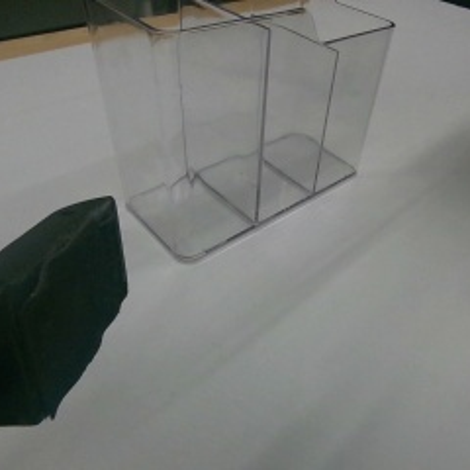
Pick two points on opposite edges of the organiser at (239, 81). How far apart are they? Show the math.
Real size ≈ 12.9 cm
Opposite edges: (112, 130), (365, 130)
Size in the image = 365 - 112 = 253 px
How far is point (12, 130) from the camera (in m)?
0.268
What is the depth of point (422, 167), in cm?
27.3
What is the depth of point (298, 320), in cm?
17.9
